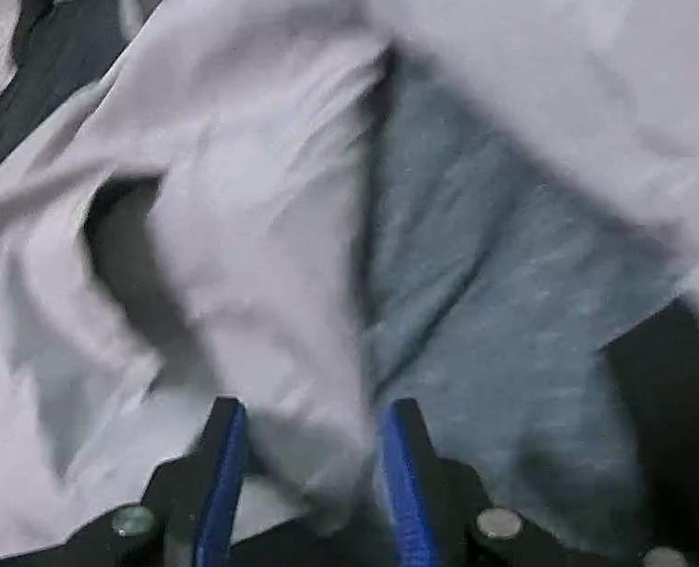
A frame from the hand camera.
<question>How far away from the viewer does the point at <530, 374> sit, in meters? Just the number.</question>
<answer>0.194</answer>
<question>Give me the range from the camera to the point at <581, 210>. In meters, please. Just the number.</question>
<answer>0.203</answer>
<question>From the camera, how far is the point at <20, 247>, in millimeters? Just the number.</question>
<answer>240</answer>
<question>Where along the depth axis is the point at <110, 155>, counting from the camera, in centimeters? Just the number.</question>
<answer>24.5</answer>
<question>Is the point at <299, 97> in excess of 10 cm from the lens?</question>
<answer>Yes</answer>
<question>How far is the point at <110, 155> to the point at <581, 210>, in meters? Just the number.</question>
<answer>0.212</answer>
